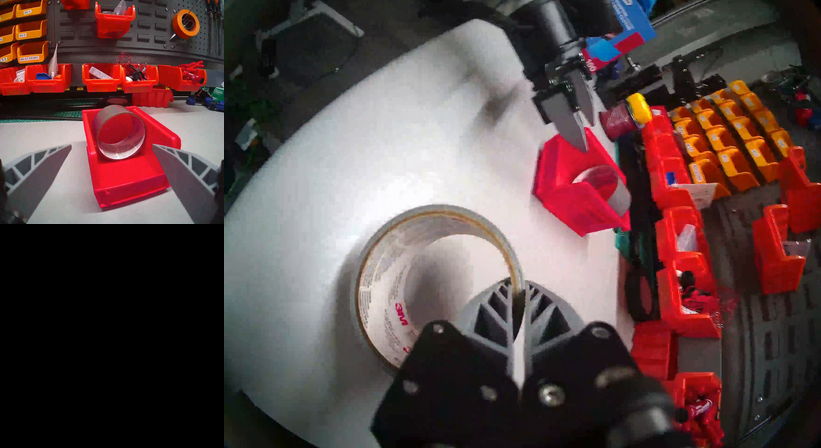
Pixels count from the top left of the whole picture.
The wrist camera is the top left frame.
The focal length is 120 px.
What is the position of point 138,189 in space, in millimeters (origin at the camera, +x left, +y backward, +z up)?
(-30, -131, -88)

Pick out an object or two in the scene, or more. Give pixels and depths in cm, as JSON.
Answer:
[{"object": "red plastic bin", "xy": [126, 177], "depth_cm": 16.9}]

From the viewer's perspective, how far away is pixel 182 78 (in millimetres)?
364

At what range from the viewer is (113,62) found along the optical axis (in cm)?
48.8

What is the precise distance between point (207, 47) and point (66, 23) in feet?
2.08

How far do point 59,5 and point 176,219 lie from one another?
62.9cm

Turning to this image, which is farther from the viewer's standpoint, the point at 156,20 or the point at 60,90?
the point at 156,20

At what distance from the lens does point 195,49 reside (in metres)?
0.50

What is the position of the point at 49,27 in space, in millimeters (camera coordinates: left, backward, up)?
(227, -401, 309)

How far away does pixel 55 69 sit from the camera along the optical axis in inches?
13.10

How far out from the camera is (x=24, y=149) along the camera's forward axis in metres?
0.23

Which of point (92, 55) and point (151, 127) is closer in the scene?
point (151, 127)

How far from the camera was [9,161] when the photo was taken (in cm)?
19.0

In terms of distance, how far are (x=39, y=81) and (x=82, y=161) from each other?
229 mm

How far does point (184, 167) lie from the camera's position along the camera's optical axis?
0.07 metres

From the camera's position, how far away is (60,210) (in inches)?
4.88

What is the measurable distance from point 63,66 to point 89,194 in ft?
0.94

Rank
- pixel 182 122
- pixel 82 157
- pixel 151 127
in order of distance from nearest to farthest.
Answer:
1. pixel 151 127
2. pixel 82 157
3. pixel 182 122
